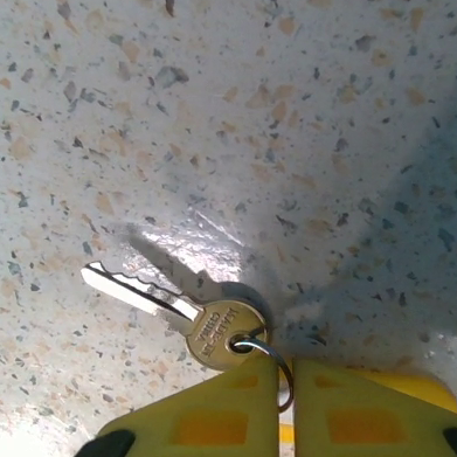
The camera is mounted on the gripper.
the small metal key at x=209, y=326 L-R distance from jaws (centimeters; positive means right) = -1.6
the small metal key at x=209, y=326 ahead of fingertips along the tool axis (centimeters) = 0.7
